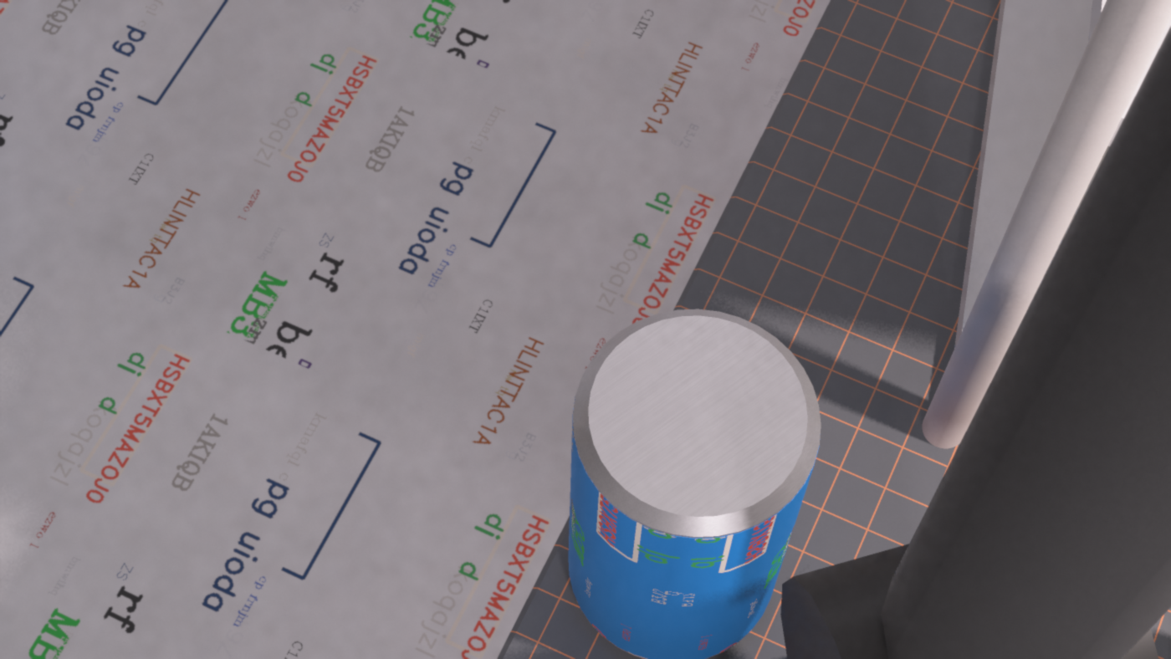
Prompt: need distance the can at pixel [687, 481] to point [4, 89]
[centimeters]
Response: 113 centimeters

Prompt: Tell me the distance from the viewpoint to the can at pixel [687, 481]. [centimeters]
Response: 50 centimeters

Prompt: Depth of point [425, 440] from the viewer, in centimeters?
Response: 138 centimeters

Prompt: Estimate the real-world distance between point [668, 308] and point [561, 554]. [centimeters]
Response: 82 centimeters

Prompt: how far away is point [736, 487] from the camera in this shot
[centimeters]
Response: 50 centimeters

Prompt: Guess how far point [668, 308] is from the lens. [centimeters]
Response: 143 centimeters

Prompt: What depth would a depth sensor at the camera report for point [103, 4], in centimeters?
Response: 154 centimeters

